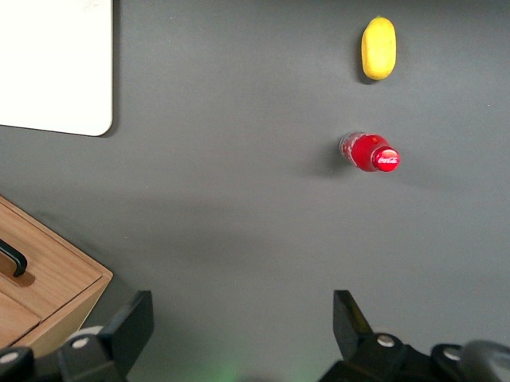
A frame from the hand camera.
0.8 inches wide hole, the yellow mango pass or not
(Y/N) N
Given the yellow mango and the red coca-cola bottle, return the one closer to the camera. The red coca-cola bottle
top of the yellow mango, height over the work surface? Roughly 2.2 inches
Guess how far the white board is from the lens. Roughly 20.5 inches
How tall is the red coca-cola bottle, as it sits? Roughly 7.1 inches
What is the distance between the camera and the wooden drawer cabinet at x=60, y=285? Roughly 19.9 inches
